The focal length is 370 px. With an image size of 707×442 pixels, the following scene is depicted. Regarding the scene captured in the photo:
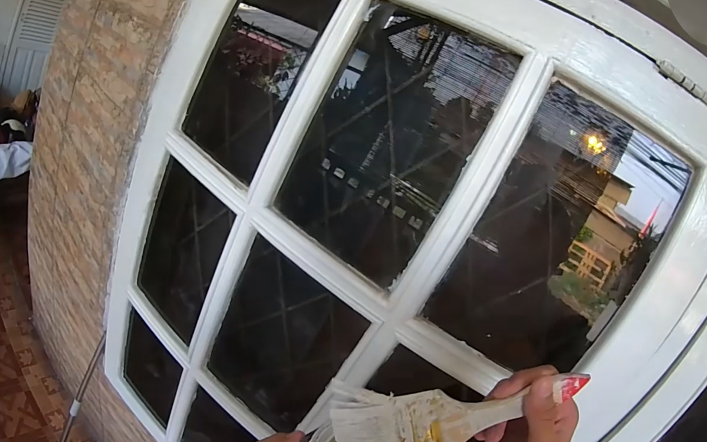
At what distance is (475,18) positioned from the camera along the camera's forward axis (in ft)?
1.173

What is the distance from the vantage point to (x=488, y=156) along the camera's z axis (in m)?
0.372

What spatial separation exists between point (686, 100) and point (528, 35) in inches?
8.21

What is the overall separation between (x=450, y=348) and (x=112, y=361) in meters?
0.907

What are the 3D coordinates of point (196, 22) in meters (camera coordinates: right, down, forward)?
(-0.290, -0.348, 0.548)

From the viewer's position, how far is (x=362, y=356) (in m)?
0.457

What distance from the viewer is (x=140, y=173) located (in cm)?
64.6

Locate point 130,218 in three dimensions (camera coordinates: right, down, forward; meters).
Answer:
(-0.478, 0.008, 0.685)

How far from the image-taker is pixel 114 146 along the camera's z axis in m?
0.672

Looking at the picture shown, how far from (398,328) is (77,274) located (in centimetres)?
99.5

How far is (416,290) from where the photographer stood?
16.70 inches

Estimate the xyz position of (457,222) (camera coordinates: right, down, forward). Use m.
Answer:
(0.114, 0.004, 0.396)

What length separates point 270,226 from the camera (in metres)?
0.505

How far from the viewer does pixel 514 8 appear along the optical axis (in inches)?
13.33

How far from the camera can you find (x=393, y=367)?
1137 mm
